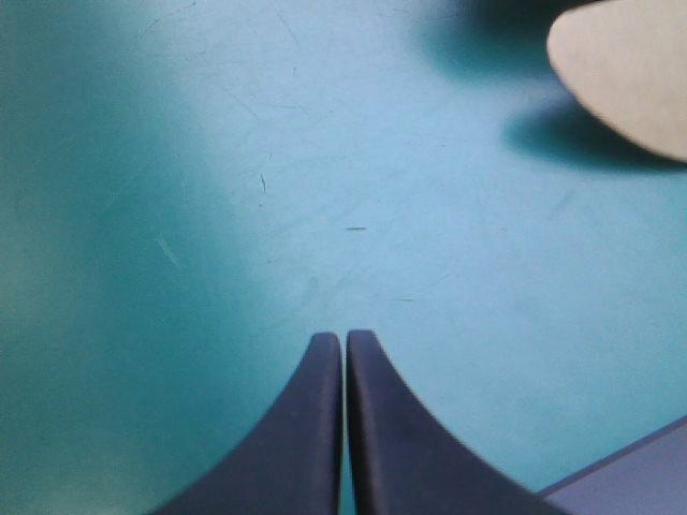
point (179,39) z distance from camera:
30.5 centimetres
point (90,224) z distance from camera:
25.9 centimetres
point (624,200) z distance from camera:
26.3 centimetres
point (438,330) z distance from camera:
23.8 centimetres
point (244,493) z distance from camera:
6.2 centimetres
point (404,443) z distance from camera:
7.4 centimetres
